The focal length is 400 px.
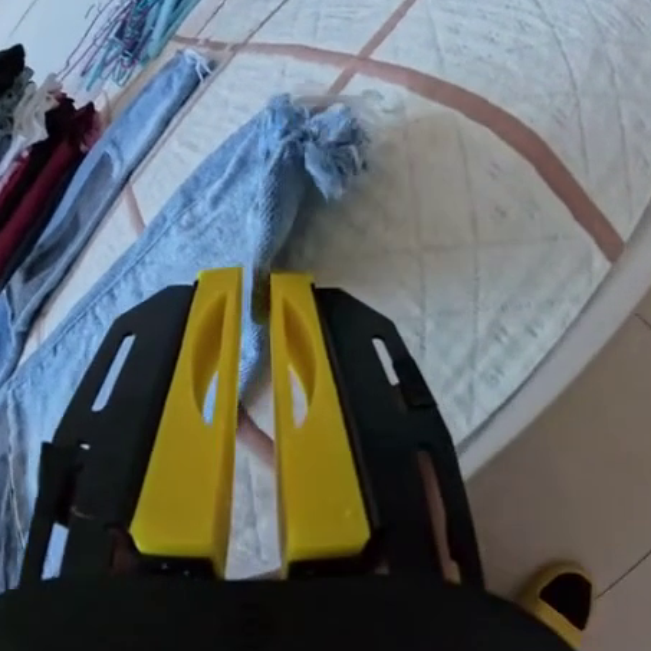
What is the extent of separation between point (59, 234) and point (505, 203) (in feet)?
1.886

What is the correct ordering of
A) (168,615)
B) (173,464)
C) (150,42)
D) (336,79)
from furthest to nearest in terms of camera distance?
(150,42), (336,79), (173,464), (168,615)

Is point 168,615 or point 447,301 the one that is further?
point 447,301

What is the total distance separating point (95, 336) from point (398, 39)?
0.328 meters

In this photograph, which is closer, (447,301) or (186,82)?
(447,301)

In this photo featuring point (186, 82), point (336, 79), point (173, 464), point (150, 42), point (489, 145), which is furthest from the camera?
point (150, 42)

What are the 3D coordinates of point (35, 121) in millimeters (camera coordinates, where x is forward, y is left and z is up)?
(463, 431, 319)

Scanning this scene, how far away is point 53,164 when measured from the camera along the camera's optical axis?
1.666 ft

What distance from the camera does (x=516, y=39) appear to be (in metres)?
0.180

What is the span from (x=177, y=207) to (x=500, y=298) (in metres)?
0.234

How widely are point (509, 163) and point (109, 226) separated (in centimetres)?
39.0

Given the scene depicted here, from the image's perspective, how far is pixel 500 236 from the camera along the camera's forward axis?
7.29 inches

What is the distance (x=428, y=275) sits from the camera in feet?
0.635

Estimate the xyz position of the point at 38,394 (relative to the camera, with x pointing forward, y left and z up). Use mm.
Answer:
(331, 284, -70)

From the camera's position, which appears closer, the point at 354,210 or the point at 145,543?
the point at 145,543

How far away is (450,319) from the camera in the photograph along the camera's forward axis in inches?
7.58

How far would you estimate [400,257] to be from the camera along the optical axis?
19.9 centimetres

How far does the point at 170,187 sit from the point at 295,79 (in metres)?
0.148

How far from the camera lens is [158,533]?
0.058 m

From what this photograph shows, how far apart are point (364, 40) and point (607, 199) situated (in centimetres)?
19.1

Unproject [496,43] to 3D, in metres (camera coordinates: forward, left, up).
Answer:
(0.186, -0.101, 0.155)

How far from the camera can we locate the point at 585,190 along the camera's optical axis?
6.94 inches

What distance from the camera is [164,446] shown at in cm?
7.0
